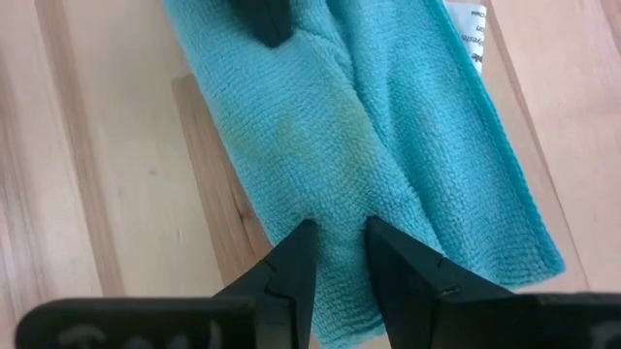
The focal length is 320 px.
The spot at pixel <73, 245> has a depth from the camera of 11.0 cm.
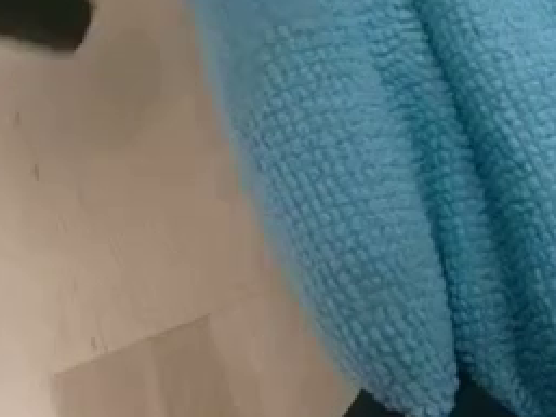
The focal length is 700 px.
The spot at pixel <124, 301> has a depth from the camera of 12.7 cm.
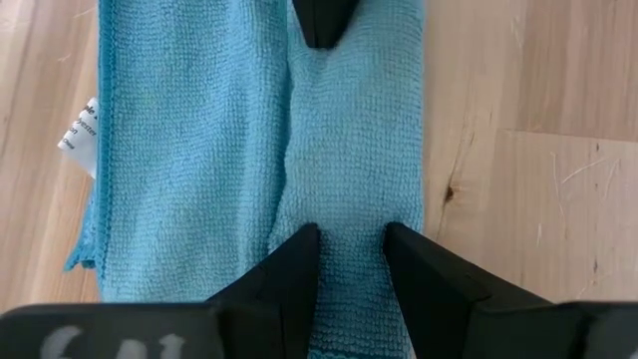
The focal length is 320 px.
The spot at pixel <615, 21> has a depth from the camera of 9.5 cm.
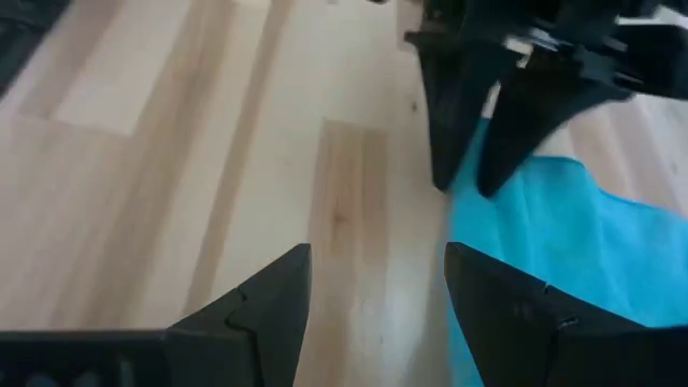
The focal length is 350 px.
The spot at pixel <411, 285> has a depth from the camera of 16.0 cm.
